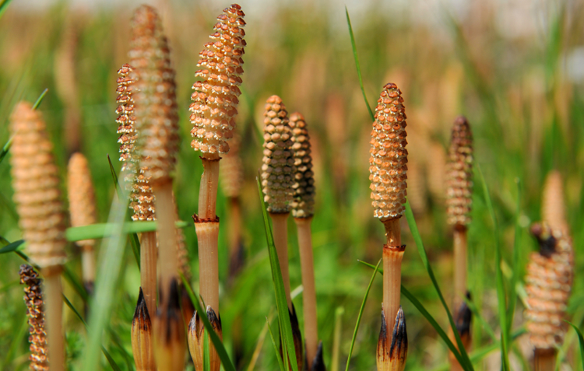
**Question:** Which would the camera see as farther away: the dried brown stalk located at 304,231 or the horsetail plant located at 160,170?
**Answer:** the dried brown stalk

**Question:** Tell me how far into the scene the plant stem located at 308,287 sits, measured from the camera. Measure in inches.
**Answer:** 7.2 inches

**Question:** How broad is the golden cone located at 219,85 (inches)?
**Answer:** 0.4 inches

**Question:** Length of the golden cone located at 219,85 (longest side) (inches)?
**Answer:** 1.3 inches

